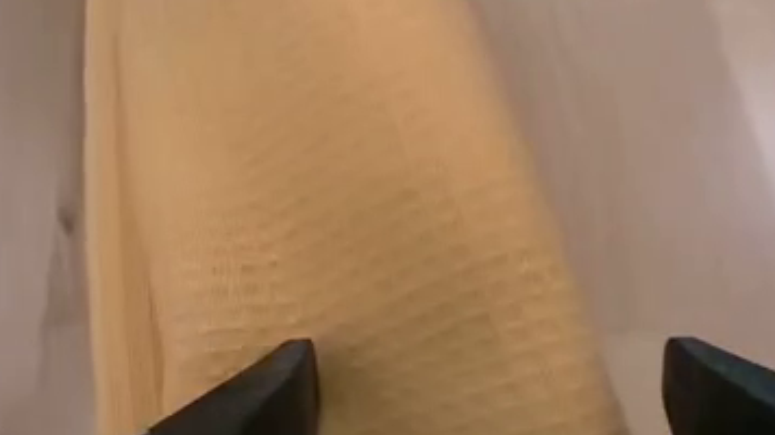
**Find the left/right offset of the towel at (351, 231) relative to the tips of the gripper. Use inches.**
From here, 0.9 in left.

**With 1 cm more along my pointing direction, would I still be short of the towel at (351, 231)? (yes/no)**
yes

